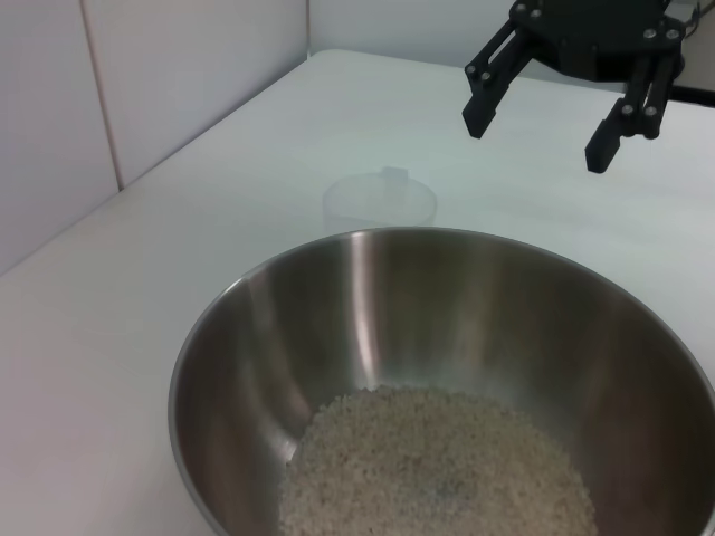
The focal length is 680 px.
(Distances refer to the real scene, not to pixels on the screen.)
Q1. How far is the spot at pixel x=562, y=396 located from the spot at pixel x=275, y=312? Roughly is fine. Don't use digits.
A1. Sixteen centimetres

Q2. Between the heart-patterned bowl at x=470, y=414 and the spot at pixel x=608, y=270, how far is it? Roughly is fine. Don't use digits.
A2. Not in the image

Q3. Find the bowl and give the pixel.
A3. x=368, y=300

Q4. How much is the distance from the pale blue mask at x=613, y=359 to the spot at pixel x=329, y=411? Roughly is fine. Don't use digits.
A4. No pale blue mask visible

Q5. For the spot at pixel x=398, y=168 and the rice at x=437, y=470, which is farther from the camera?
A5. The spot at pixel x=398, y=168

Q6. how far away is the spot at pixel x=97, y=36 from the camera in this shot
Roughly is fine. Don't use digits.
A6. Fifty-one centimetres

